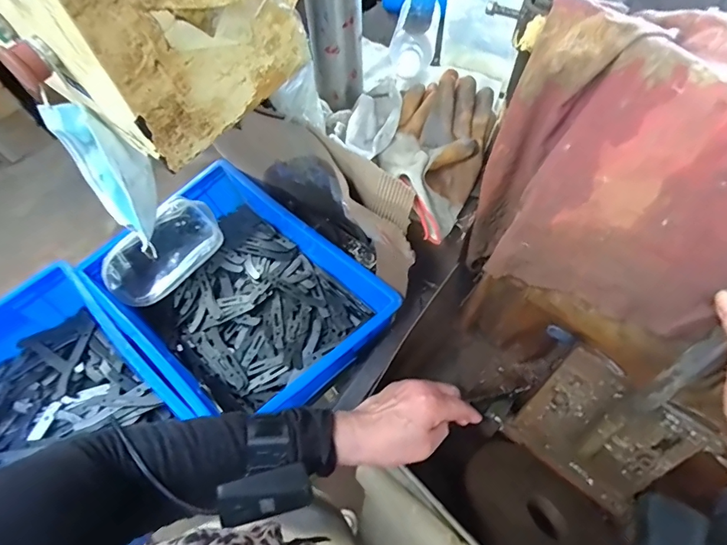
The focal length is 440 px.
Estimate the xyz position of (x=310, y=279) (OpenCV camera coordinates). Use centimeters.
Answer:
(-8.8, 1.2, 72.8)

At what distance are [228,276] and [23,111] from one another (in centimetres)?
149.1

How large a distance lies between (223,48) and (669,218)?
403 millimetres

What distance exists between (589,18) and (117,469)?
0.511 meters

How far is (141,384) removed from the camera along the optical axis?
67.5 cm

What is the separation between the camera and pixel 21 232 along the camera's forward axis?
5.108ft

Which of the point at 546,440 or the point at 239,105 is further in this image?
the point at 546,440

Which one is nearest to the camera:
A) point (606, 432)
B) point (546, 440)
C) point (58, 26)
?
point (58, 26)

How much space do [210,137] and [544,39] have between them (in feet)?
1.040

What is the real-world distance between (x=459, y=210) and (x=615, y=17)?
0.745ft

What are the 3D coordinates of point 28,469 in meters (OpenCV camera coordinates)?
(-0.214, 0.126, 0.281)

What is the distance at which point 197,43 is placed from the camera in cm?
35.3

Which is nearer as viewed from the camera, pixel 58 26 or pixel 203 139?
pixel 58 26

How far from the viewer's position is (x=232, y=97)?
1.345 ft

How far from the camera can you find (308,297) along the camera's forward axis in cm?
71.6

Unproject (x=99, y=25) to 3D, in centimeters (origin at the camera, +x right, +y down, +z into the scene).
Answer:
(-17.1, -16.0, 28.5)

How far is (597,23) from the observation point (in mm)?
367

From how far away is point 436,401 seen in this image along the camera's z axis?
0.416 m

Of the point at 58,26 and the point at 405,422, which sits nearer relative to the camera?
the point at 58,26

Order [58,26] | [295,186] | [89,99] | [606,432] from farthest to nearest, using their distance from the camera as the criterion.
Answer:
1. [295,186]
2. [606,432]
3. [89,99]
4. [58,26]

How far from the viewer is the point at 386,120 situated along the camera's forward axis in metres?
0.548

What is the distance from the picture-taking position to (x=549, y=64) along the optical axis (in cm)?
39.1

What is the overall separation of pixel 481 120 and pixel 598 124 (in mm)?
173
